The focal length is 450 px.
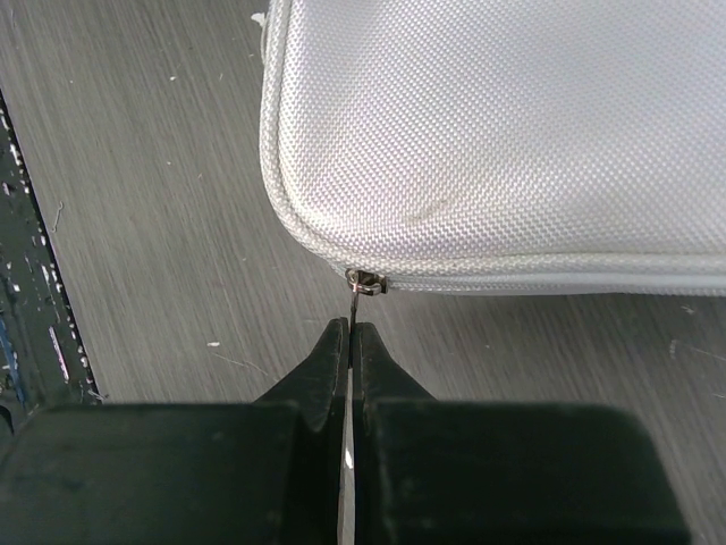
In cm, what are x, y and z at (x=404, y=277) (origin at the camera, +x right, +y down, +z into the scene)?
(1.3, 0.0, 12.0)

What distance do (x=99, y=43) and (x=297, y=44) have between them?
0.735 feet

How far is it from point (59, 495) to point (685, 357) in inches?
9.08

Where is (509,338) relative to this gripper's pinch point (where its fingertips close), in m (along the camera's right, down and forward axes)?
(0.075, 0.011, 0.064)

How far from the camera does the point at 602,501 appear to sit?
3.1cm

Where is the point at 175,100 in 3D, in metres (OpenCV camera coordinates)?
(-0.107, -0.104, 0.261)

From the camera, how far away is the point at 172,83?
10.27 inches

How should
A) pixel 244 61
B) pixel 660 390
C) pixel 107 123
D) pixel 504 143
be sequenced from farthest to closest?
pixel 107 123 > pixel 244 61 > pixel 660 390 > pixel 504 143

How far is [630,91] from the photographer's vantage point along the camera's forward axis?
10.7 centimetres

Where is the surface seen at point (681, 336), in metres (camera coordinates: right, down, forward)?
(0.141, 0.026, 0.192)

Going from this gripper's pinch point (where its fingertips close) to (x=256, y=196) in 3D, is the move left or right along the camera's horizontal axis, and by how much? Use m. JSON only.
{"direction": "left", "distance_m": 0.054}

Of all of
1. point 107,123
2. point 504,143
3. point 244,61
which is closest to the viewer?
point 504,143

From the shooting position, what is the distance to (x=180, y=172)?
0.26m

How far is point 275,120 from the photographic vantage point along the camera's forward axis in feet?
0.41

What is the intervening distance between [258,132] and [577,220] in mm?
190

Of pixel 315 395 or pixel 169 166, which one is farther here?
pixel 169 166

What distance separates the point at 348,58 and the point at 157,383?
23.2 cm

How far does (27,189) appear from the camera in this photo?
0.981 ft

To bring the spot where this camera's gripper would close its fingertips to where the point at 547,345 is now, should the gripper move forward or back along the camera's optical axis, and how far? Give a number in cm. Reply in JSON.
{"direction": "forward", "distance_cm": 5.9}

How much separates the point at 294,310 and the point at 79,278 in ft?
0.51

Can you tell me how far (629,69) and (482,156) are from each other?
4.1 cm

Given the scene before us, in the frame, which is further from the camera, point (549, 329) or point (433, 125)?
point (549, 329)

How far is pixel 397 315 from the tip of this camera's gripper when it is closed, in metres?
0.08

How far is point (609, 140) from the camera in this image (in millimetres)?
105

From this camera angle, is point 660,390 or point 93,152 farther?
point 93,152

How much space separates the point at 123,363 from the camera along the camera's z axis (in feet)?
0.93

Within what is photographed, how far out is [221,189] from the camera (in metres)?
0.26
